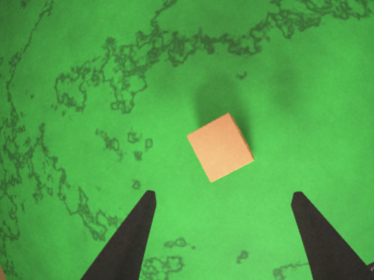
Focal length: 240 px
| point column 319, row 164 depth estimate | 221 mm |
| nearest pick (point column 82, row 191, the block at pixel column 220, row 147) | The block at pixel column 220, row 147 |
| est. distance point column 274, row 0 to the block at pixel column 220, row 147 | 185 mm |
